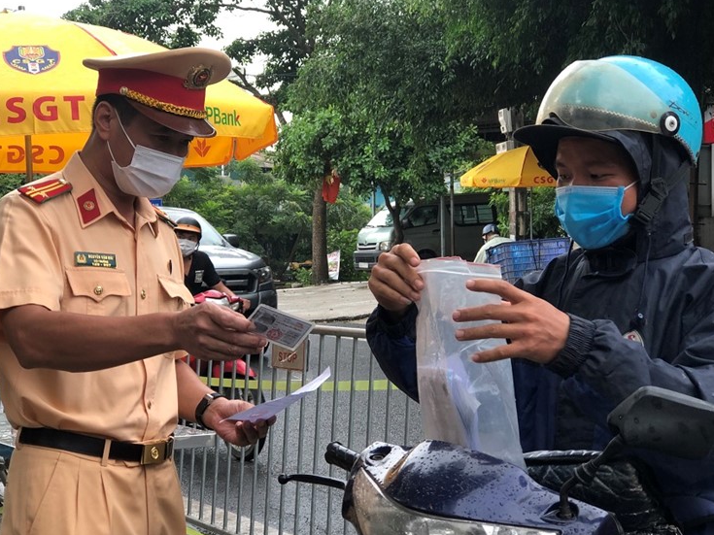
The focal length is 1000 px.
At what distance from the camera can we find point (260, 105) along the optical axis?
6440 millimetres

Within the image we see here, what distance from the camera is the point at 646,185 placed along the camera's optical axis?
7.35 feet

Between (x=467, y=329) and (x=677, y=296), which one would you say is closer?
(x=467, y=329)

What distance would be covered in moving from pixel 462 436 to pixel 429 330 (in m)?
0.22

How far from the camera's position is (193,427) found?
5.34 meters

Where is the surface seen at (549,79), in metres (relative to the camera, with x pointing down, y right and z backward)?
(-2.51, 2.56, -13.38)

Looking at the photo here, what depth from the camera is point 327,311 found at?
805 inches

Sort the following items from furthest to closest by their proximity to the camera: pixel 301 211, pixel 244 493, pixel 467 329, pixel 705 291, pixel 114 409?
pixel 301 211
pixel 244 493
pixel 114 409
pixel 705 291
pixel 467 329

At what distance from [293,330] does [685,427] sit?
974 mm

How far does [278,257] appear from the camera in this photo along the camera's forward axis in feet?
122

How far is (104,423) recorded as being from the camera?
8.11 ft

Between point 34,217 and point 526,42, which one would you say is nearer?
point 34,217

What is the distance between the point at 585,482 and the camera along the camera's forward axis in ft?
5.33

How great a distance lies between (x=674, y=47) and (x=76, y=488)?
10375 mm

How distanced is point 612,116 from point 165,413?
4.50 ft

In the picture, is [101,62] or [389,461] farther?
[101,62]

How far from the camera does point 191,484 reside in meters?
5.89

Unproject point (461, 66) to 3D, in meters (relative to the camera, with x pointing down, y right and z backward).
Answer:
(-3.01, 1.57, -14.98)

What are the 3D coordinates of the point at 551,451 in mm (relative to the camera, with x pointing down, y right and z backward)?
(373, 393, -2021)

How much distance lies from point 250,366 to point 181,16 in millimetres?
27380

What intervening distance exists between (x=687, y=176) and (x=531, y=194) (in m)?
19.8

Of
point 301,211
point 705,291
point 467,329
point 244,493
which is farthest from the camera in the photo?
point 301,211

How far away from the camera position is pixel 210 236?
14.8m
